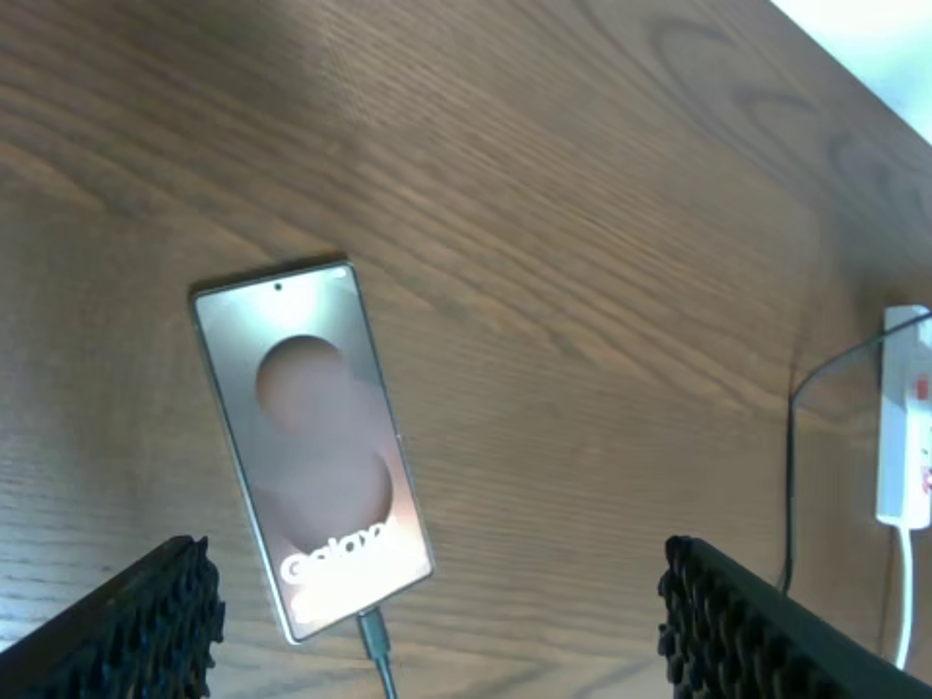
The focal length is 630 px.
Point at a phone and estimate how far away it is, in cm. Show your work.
Pixel: (284, 332)
Opposite edges: (270, 278), (360, 610)
Size in pixels = sqrt((360 - 270)^2 + (610 - 278)^2) = 344 px
Actual size: about 15.9 cm
Distance = focal length * actual size / size in pixels = 630 * 15.9 / 344 = 29.1 cm
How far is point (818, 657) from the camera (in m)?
0.063
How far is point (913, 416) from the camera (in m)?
0.569
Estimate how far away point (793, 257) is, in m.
0.528
